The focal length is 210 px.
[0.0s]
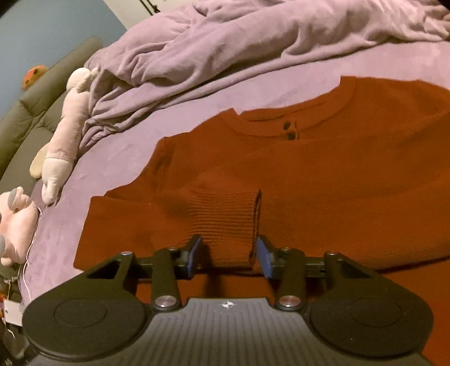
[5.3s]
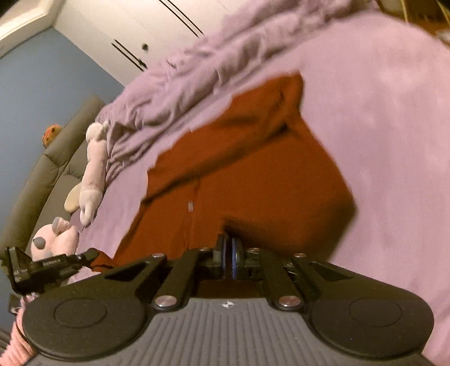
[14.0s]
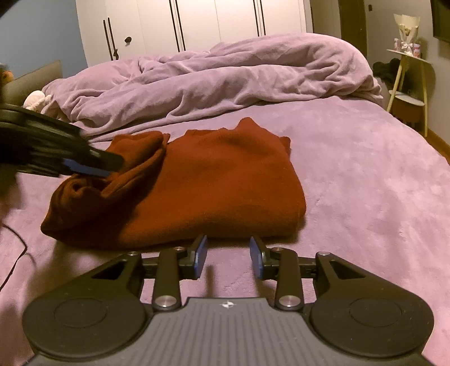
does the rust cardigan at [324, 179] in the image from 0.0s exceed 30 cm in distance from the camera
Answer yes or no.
No.
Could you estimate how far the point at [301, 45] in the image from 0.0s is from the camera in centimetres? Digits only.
30.6
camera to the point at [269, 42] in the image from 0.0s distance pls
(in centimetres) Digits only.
32.1
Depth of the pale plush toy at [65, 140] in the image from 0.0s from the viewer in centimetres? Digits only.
61.8
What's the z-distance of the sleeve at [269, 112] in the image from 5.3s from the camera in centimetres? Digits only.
34.7
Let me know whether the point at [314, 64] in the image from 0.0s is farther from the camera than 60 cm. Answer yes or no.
No.
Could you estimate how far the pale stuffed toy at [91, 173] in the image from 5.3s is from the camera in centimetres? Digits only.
96.5
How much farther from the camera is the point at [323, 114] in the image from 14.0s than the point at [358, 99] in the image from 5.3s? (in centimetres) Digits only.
17.0
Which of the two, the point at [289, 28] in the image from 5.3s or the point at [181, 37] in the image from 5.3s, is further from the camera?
point at [181, 37] in the image from 5.3s
